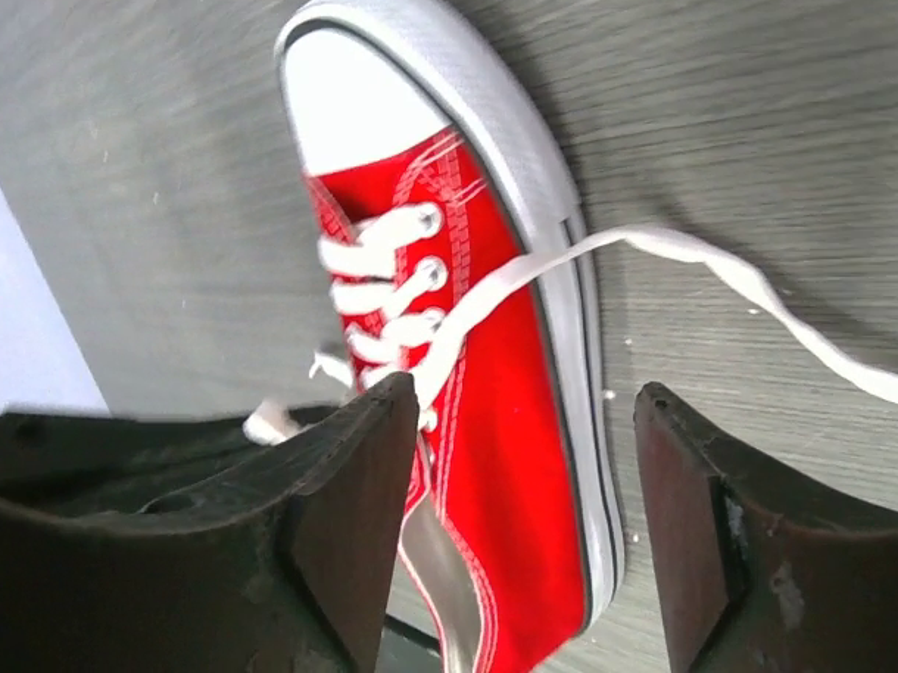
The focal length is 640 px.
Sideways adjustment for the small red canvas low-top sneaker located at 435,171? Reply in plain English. Relative to the jaws, the side-to-side position of the small red canvas low-top sneaker located at 435,171 is 1.0 inches left.
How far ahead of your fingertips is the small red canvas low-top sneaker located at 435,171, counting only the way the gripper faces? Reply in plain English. The gripper's remaining advance to be level with the small red canvas low-top sneaker located at 435,171 is 2.6 inches.
